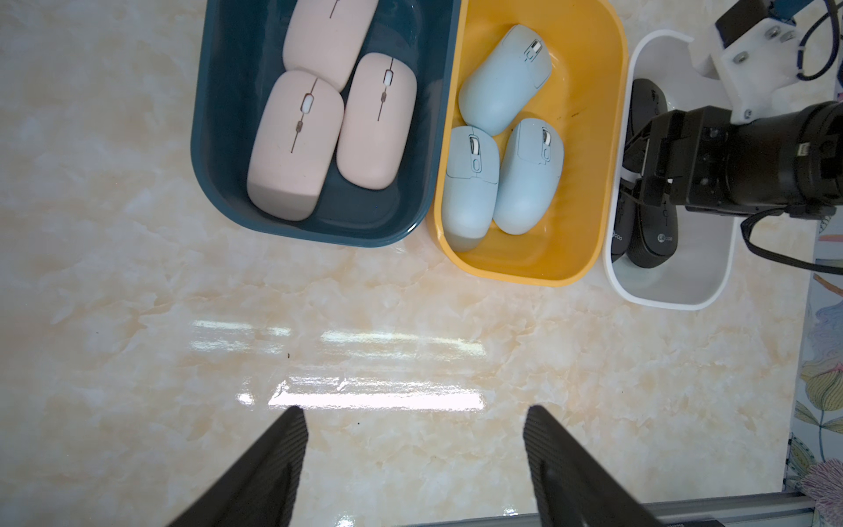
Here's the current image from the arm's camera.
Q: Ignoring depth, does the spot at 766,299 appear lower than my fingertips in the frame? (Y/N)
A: N.
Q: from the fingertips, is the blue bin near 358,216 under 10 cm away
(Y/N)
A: N.
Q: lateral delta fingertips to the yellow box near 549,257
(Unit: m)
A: Right 0.137 m.
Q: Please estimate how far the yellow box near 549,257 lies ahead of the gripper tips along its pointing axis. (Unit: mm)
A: Roughly 214 mm.
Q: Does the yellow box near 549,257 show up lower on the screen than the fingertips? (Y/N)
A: N.
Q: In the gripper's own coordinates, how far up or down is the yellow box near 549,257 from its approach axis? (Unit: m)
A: Down 0.051 m.
